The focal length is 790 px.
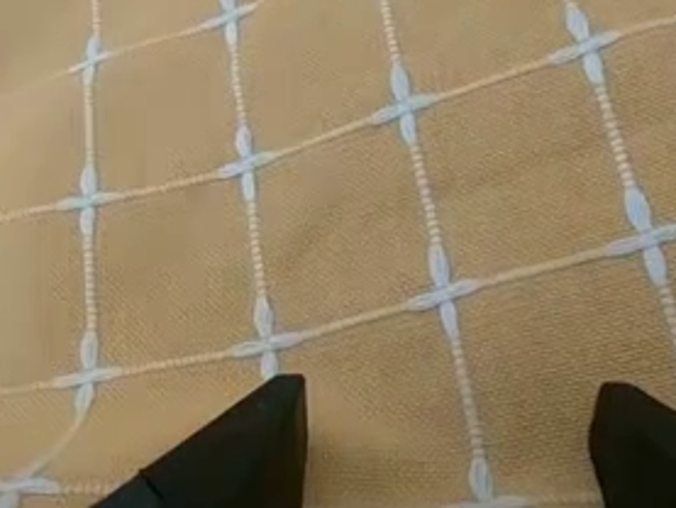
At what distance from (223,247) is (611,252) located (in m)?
0.064

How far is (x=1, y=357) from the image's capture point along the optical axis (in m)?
0.146

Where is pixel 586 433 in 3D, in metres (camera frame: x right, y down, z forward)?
(0.035, 0.025, 0.107)

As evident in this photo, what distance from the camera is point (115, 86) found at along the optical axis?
0.160 meters

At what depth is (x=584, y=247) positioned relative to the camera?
0.115 metres

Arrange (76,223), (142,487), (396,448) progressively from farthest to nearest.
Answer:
(76,223)
(396,448)
(142,487)

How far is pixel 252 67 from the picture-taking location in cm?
15.0

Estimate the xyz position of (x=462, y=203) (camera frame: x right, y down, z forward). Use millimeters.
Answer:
(20, -8, 124)

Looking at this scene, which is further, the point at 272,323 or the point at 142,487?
the point at 272,323

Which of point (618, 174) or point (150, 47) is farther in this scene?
point (150, 47)

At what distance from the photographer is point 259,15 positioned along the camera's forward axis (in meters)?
0.154

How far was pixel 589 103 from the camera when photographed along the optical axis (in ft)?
0.407

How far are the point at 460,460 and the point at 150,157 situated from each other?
0.267ft

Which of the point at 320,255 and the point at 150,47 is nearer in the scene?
the point at 320,255

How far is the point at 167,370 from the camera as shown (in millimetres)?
132

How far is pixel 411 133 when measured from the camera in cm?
13.2

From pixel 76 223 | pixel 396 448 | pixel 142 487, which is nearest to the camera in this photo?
pixel 142 487

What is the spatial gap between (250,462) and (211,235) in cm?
6.7

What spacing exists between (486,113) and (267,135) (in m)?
0.039

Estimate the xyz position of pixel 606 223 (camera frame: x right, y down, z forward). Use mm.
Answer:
(40, -5, 116)

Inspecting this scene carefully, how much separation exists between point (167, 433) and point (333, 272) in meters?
0.037

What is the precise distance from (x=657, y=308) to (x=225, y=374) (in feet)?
0.221

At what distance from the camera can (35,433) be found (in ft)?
0.444
